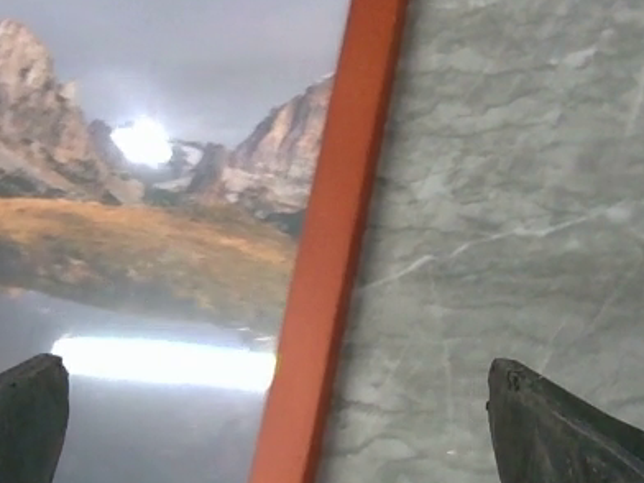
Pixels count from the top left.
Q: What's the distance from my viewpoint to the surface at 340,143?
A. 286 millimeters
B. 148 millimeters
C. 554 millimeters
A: A
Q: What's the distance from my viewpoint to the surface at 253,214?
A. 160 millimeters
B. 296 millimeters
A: B
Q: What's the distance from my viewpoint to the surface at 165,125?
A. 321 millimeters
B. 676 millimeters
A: A
